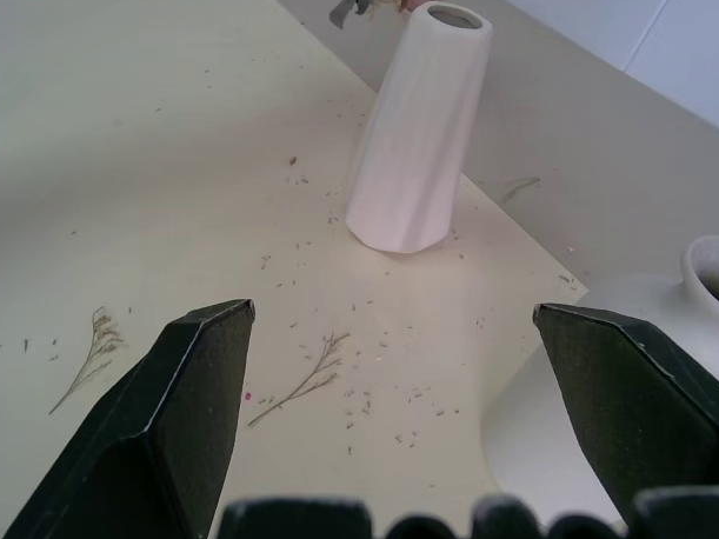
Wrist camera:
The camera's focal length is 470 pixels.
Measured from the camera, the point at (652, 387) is 3 inches away.
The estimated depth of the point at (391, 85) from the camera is 10 inches.
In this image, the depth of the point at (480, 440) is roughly 9 inches.
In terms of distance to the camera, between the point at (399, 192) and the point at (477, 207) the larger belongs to the point at (477, 207).
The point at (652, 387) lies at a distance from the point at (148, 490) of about 3 inches.
